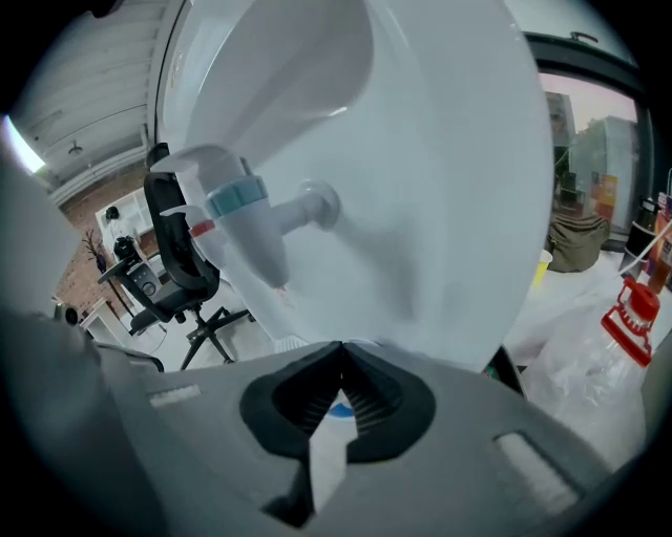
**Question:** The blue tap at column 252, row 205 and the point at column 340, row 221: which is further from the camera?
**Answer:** That would be the point at column 340, row 221.

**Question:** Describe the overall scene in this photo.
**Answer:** A wide-angle gripper camera looks closely at a glossy white surface with a white dispenser tap that has a blue-green band. On the left is a bright room with a black office chair and a brick wall, and on the right is a window beside some items, including a clear container with a red cap and handle.

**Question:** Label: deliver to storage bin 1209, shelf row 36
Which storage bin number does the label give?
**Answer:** The label gives storage bin 1209.

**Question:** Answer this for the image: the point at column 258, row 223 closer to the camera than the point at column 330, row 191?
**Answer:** yes

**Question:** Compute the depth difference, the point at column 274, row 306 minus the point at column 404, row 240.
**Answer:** I'd say 6 inches.

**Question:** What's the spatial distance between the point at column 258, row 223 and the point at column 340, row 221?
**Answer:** 2 inches or so.

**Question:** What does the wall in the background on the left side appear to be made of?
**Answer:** Reddish-brown brick

